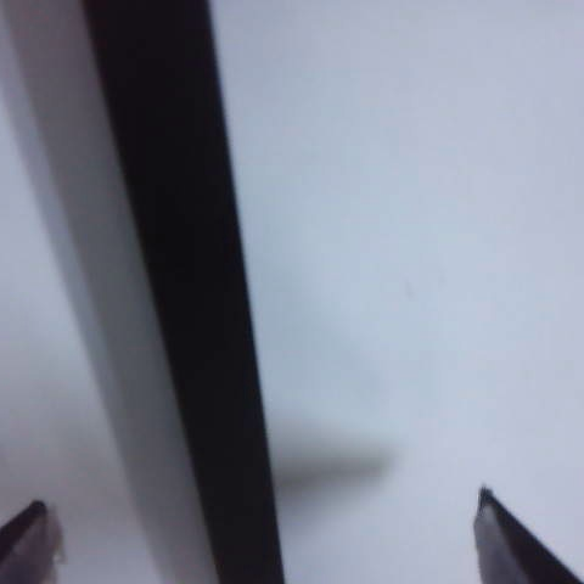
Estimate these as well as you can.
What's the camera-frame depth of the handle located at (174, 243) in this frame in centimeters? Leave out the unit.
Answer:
9.2
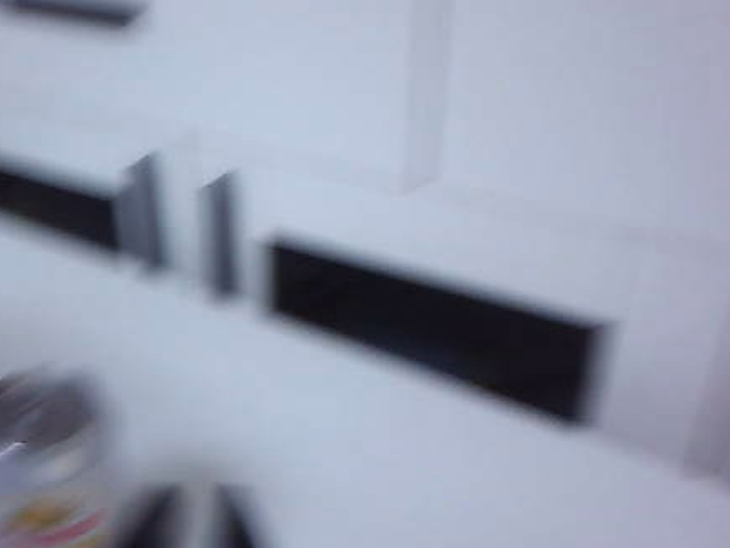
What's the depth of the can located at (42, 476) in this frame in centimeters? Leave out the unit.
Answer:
31.2
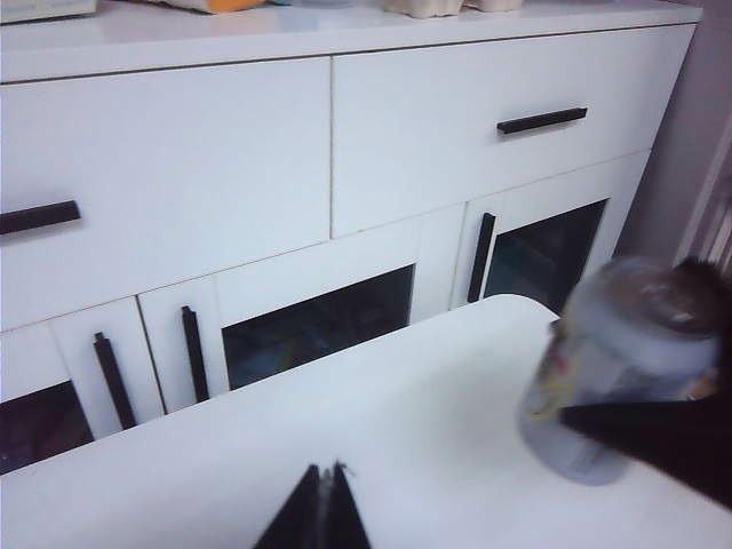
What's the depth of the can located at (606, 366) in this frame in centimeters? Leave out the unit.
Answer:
22.8
